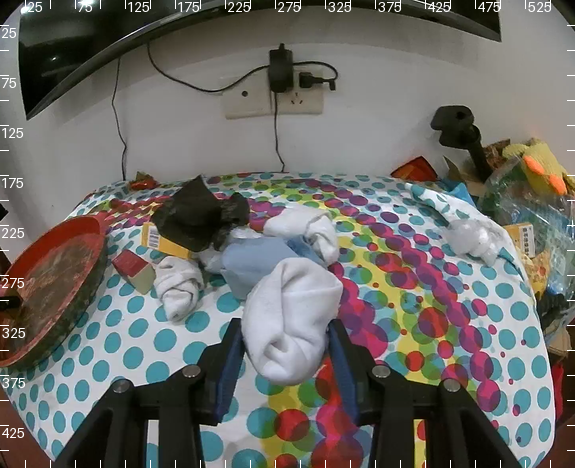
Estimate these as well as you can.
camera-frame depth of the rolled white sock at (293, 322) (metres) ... 0.096
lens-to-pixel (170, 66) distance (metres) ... 0.335
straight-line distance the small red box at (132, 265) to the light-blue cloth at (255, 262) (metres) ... 0.152
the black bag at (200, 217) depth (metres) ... 0.201
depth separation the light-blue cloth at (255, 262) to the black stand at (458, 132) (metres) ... 0.100
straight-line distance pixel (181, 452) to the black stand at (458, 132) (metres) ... 0.466
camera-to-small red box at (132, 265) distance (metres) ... 0.235
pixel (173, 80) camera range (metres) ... 0.353
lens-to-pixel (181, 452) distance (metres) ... 0.036
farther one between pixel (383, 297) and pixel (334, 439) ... pixel (383, 297)
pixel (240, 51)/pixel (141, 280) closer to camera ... pixel (141, 280)
